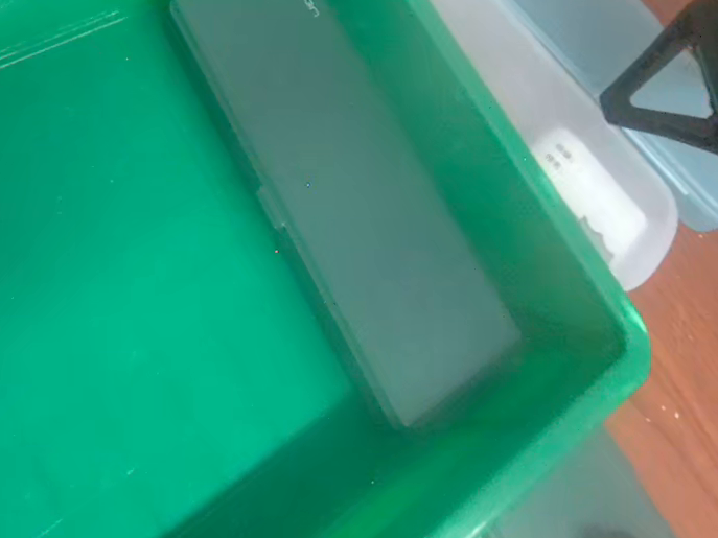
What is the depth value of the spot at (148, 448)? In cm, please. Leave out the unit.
26.1

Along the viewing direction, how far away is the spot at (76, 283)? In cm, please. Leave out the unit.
26.2

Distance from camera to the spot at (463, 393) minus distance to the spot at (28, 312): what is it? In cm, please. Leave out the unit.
4.3

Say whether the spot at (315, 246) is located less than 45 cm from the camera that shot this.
Yes.

